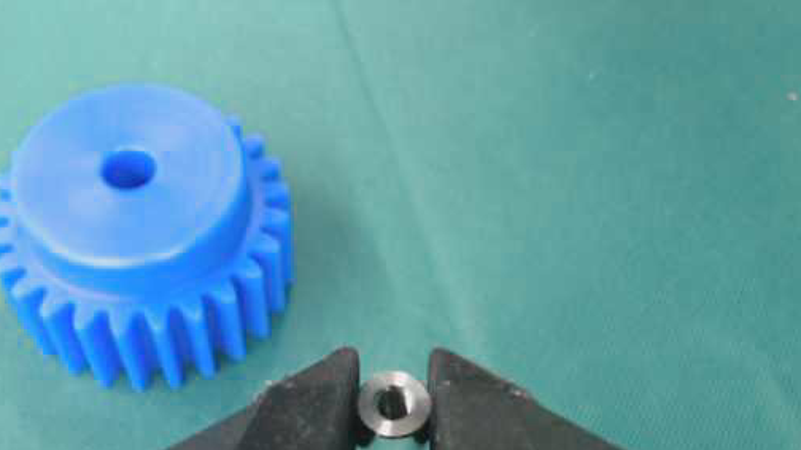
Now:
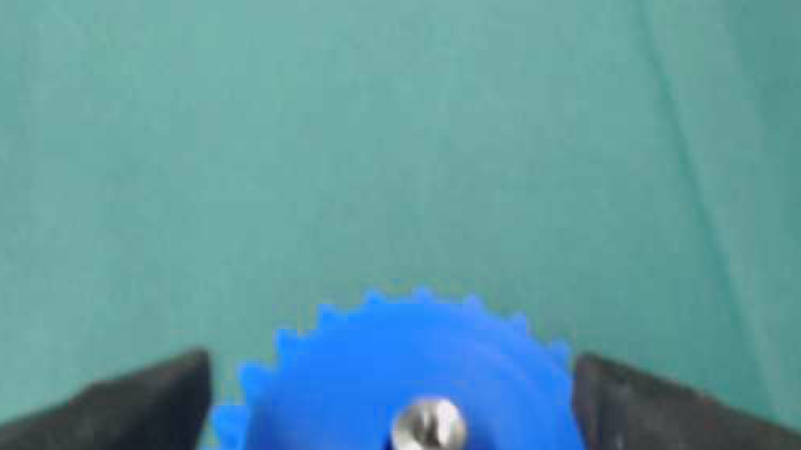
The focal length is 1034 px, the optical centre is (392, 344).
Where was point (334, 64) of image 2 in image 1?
out of view
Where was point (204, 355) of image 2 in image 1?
on the gripper
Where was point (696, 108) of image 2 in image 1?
out of view
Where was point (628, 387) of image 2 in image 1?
on the gripper
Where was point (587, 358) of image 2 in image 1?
on the gripper
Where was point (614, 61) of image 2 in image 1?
out of view
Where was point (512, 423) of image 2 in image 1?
[187, 149]
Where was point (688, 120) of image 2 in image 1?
[349, 4]
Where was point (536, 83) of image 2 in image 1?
out of view
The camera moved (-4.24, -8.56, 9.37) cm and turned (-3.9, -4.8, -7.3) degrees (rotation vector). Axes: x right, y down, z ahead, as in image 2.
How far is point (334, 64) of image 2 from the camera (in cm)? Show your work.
In image 1: out of view, so can't triangulate
Depth by eye ≈ 26.0 cm
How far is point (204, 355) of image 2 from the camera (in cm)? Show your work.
In image 1: it moves with the camera, so can't triangulate
Depth by eye ≈ 14.7 cm
